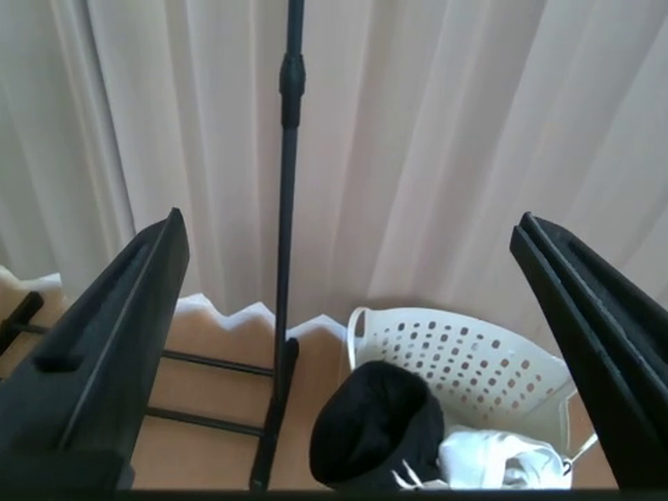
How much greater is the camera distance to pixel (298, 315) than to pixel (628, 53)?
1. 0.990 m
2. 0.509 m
2. 0.509 m
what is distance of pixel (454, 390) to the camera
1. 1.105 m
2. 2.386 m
1. 1.105 m
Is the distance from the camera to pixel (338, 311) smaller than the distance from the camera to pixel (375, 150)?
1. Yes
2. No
2. No
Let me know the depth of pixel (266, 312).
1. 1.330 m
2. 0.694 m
1. 1.330 m
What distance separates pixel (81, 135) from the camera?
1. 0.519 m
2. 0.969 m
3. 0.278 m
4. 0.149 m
2. 0.969 m
